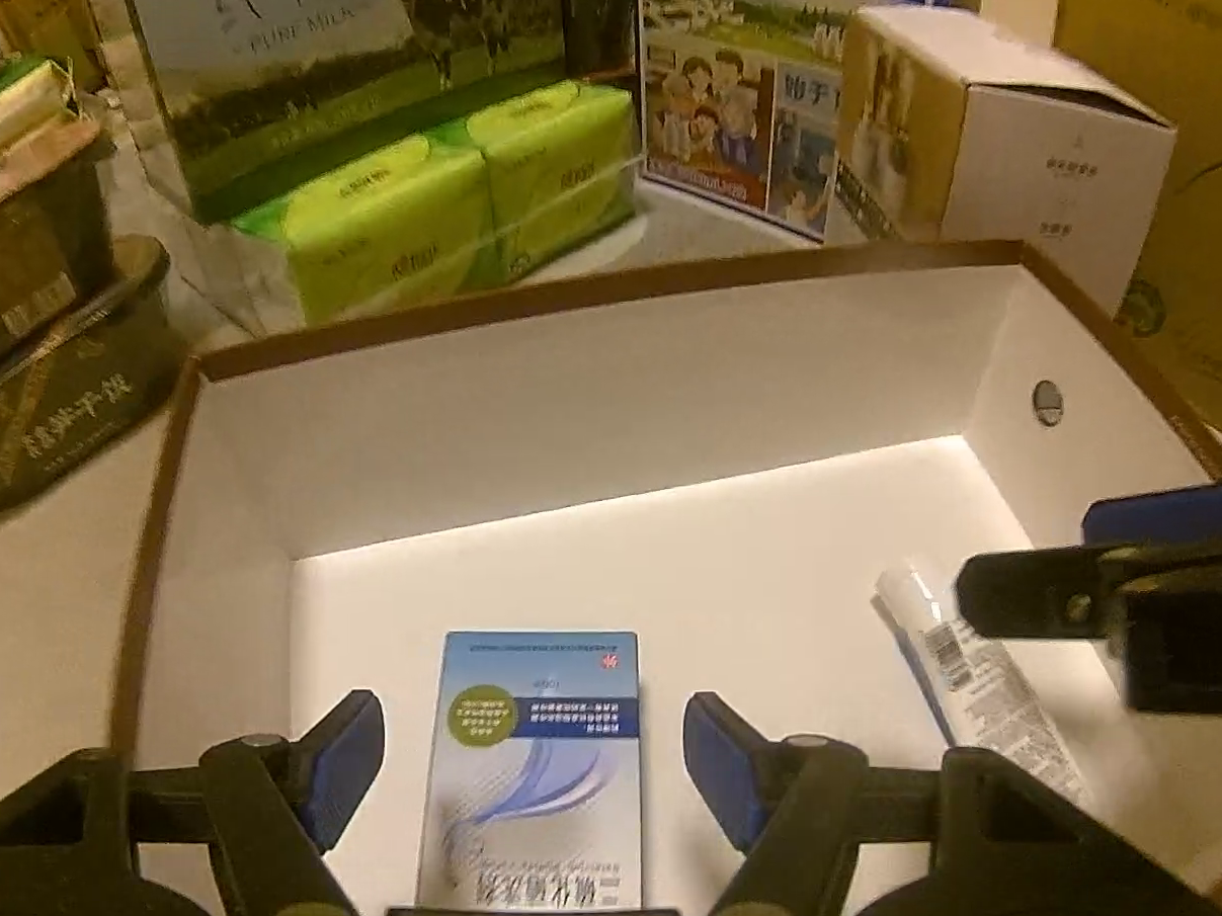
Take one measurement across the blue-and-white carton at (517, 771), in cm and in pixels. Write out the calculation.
True size ≈ 6.4 cm
Edges: (429, 771), (642, 771)
Size in the image = 642 - 429 = 213 px
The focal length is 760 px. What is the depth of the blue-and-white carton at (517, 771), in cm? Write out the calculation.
Distance = focal length × true size / size in the image = 760 × 6.4 / 213 = 22.8 cm
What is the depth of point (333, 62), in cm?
35.4
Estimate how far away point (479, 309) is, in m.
0.253
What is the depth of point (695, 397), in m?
0.298
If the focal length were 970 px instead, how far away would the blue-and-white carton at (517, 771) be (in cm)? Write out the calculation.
Distance = focal length × true size / size in the image = 970 × 6.4 / 213 = 29.1 cm
